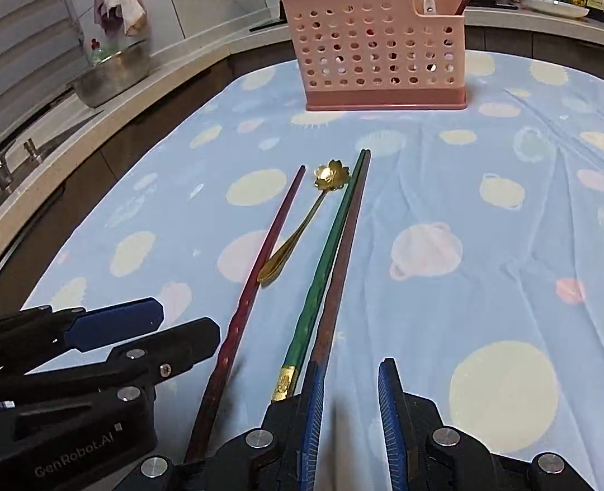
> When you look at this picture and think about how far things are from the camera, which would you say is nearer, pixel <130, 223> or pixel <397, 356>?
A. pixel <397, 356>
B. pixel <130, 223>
A. pixel <397, 356>
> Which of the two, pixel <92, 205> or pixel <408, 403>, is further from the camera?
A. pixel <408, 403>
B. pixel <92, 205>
B. pixel <92, 205>
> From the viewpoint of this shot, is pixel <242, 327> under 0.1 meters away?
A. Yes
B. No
B. No
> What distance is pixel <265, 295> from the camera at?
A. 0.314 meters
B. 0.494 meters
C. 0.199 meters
C. 0.199 meters
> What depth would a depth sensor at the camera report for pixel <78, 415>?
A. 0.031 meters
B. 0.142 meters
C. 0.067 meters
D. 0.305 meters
C. 0.067 meters
